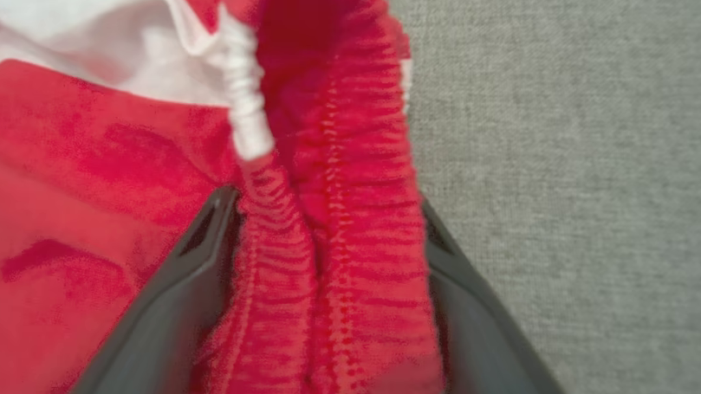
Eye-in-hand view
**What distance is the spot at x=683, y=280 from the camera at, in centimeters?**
~9.6 cm

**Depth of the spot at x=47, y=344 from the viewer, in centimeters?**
~9.5 cm

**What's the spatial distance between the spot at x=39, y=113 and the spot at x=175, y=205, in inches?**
~1.9 in

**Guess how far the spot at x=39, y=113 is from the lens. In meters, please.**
~0.108 m

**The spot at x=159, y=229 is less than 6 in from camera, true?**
yes

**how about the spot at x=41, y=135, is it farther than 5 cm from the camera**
yes

